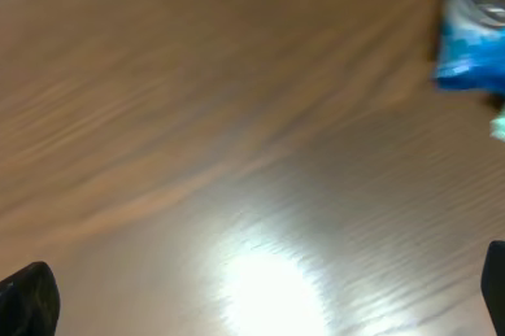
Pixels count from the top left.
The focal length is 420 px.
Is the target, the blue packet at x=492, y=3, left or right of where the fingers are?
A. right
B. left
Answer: A
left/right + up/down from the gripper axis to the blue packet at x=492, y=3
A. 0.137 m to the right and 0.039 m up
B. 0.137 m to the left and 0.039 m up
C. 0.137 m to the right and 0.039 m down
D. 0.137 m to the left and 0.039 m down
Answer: A
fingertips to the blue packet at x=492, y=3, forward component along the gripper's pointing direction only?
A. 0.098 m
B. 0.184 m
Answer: B
